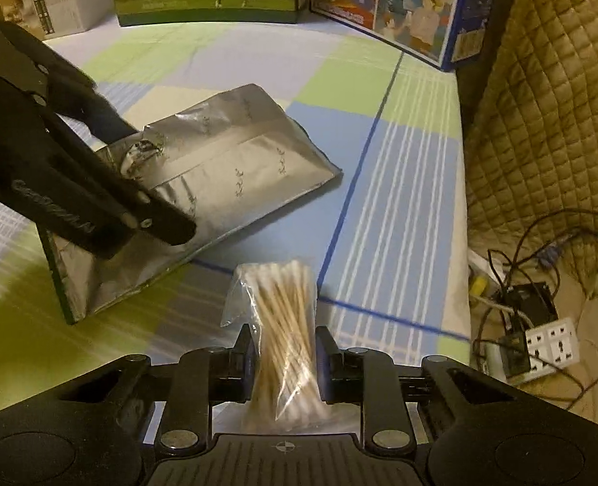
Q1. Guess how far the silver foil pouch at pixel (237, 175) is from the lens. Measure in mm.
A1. 201 millimetres

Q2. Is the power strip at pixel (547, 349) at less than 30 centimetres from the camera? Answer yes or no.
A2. no

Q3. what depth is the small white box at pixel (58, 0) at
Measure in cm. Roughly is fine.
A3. 37 centimetres

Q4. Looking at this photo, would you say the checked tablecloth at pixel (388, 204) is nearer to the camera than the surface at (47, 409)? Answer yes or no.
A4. no

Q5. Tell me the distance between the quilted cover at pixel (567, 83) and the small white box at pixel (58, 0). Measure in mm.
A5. 753 millimetres

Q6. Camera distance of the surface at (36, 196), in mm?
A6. 92 millimetres

